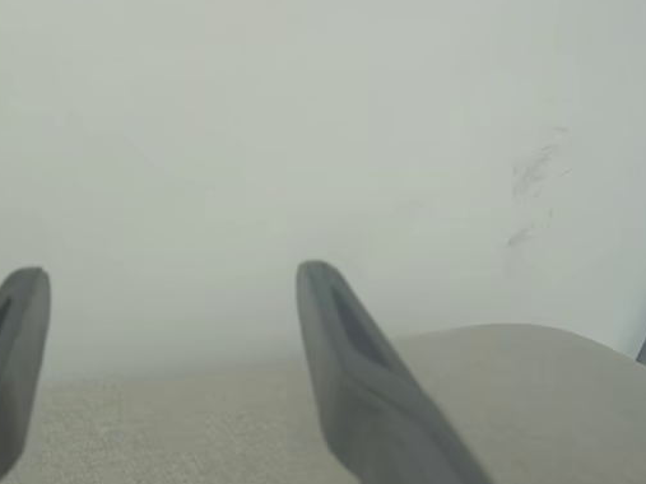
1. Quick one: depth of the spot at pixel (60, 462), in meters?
about 0.307 m
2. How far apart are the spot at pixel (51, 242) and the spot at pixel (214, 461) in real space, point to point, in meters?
about 0.246 m
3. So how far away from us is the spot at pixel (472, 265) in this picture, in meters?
about 0.835 m
